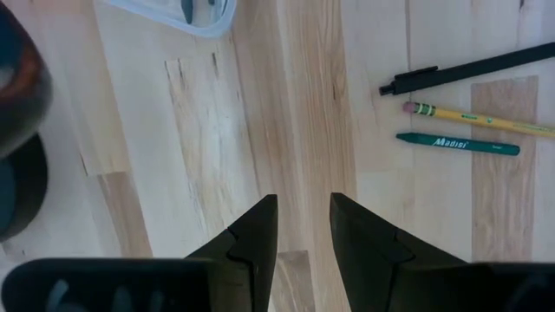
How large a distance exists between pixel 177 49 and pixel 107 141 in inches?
3.57

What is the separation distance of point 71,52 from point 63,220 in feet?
0.45

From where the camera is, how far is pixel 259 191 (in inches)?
8.71

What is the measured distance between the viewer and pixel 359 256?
0.07m

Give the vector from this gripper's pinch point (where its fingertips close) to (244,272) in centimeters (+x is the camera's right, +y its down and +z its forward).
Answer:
(-1.7, 0.3, -5.5)

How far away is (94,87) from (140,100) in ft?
0.12

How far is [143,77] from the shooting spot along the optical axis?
20.8 cm

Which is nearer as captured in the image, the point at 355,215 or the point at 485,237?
the point at 355,215

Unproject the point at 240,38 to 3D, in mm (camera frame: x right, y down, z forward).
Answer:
(-28, -86, 200)

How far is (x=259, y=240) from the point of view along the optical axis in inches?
2.73

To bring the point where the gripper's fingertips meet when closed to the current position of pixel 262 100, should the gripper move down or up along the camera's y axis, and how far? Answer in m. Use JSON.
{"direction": "up", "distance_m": 0.062}

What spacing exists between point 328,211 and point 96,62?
0.21m

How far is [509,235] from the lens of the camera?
8.62 inches

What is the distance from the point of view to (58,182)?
227 millimetres

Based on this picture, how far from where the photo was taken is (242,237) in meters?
0.07

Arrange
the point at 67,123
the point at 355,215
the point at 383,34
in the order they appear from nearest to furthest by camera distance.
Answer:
the point at 355,215, the point at 383,34, the point at 67,123

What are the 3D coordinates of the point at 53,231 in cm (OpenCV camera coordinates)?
(-19.2, 6.2, 23.6)

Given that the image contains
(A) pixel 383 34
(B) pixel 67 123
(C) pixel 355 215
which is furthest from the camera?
(B) pixel 67 123

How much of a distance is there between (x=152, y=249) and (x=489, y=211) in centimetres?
27.4

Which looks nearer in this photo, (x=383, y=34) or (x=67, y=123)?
(x=383, y=34)

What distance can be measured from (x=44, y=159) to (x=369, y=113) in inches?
10.12

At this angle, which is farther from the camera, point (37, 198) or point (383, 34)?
point (37, 198)

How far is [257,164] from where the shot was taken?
217mm

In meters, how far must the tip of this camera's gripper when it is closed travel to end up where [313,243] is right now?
0.13

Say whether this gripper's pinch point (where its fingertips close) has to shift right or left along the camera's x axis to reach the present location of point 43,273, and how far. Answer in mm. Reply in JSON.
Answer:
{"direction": "left", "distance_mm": 40}

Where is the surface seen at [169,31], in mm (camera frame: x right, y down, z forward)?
(-79, -92, 201)

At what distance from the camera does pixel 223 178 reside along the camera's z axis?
8.68 inches
